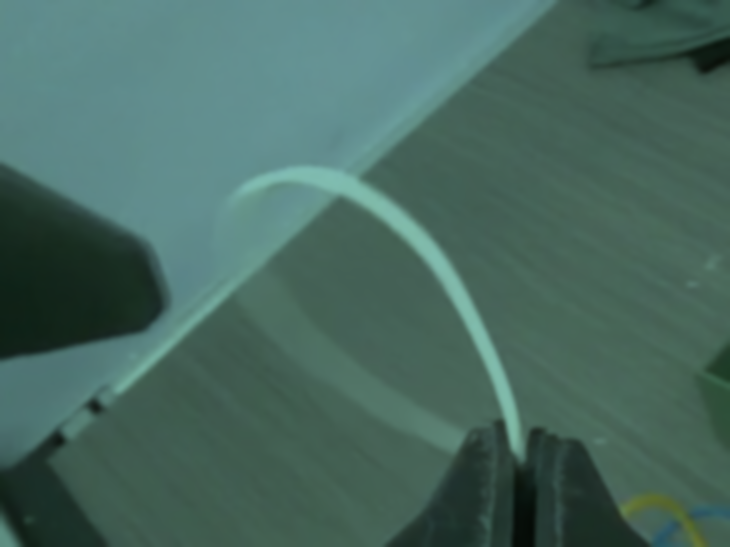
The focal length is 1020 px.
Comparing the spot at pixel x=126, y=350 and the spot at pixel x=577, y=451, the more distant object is the spot at pixel x=126, y=350.
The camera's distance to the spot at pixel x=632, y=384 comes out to 502 mm.
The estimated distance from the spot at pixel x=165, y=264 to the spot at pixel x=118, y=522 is 193 mm.
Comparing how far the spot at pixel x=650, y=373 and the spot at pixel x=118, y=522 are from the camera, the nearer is the spot at pixel x=650, y=373.
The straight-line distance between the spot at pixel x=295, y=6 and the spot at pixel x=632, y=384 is 344 mm.
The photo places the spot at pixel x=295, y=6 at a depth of 690 mm.
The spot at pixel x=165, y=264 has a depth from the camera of 723 mm.
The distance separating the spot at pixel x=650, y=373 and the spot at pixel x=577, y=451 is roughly 389 mm.
